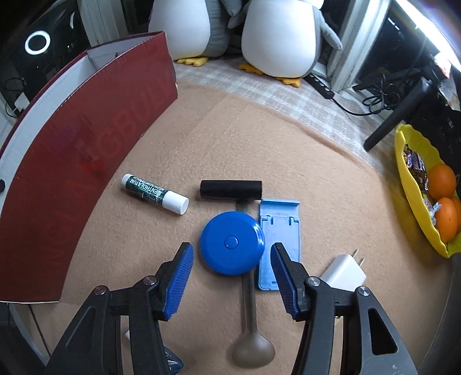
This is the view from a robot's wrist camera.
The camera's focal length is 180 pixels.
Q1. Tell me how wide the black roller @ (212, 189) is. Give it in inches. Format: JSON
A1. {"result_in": 0.7}

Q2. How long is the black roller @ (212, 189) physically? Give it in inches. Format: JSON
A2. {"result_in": 2.0}

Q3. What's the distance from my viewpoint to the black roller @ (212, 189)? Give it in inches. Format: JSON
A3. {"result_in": 5.8}

